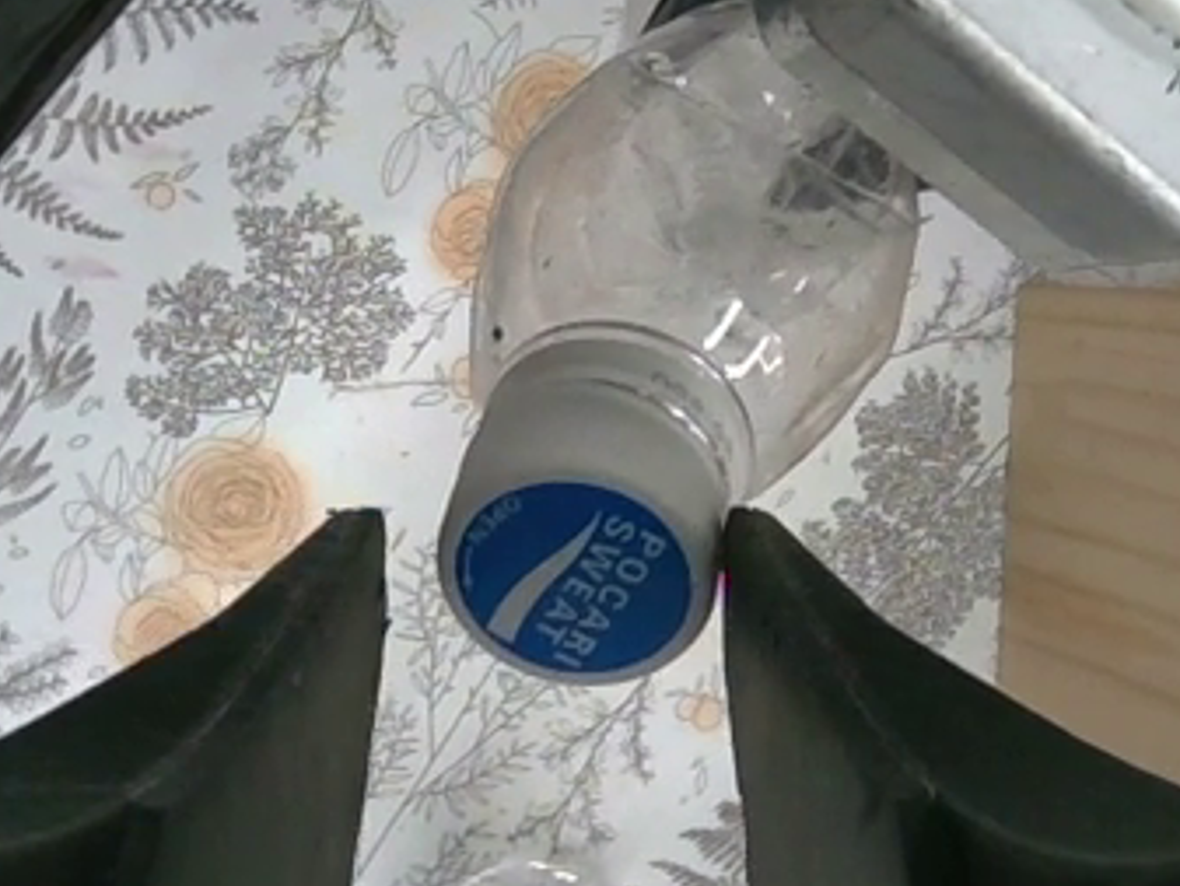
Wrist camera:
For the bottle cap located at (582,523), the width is 3cm.
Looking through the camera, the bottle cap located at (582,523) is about 14cm away.
